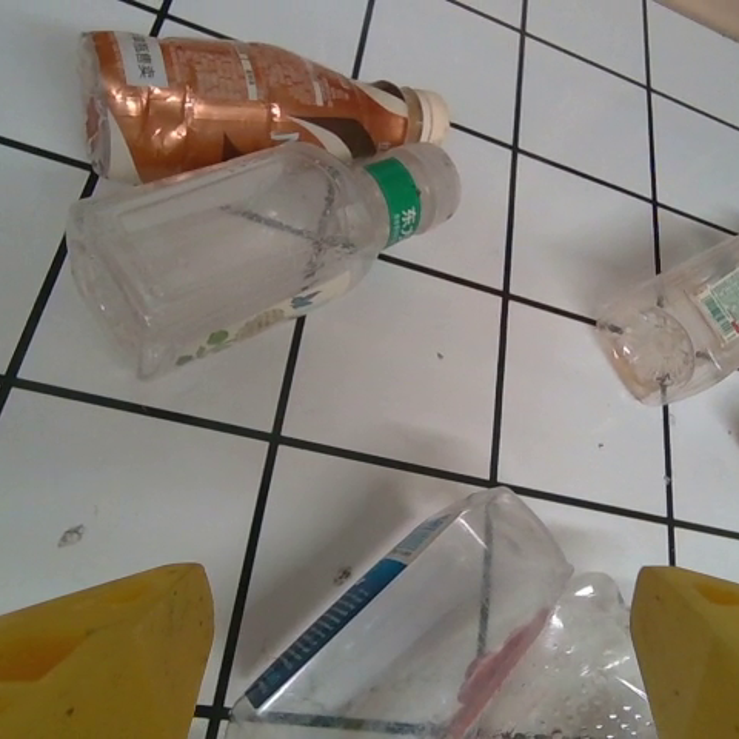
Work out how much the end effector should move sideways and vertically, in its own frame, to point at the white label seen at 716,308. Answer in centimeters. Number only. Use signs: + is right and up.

13.9, -2.7

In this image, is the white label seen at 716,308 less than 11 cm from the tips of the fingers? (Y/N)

N

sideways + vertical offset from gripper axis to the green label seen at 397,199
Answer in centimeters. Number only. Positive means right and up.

-0.9, 2.3

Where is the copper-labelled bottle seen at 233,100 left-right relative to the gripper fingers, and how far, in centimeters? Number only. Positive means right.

-7.1

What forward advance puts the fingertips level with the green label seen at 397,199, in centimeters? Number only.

19.6

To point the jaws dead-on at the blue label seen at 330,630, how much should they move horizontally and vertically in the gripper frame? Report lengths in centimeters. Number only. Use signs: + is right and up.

-2.8, -8.8

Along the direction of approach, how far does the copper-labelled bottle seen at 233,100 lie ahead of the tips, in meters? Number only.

0.184

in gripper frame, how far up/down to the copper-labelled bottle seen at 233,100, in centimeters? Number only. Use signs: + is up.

6.3

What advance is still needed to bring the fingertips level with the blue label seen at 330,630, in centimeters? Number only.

6.9

